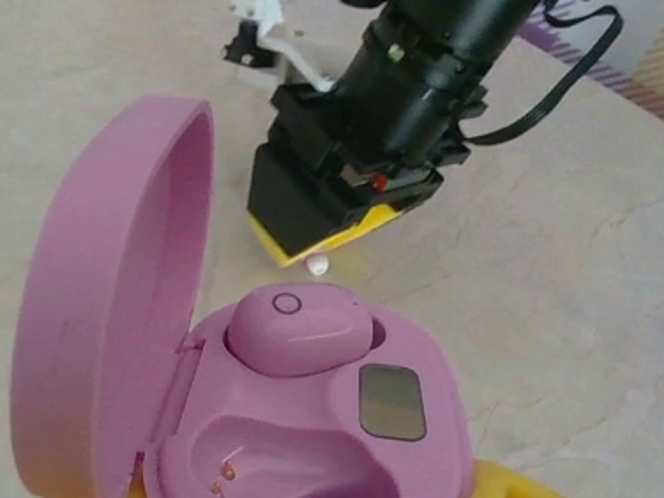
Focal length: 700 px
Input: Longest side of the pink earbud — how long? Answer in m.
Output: 0.021 m
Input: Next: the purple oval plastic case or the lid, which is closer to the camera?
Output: The lid
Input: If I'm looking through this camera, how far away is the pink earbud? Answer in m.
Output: 0.096 m
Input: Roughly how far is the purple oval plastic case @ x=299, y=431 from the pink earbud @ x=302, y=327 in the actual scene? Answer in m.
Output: 0.016 m
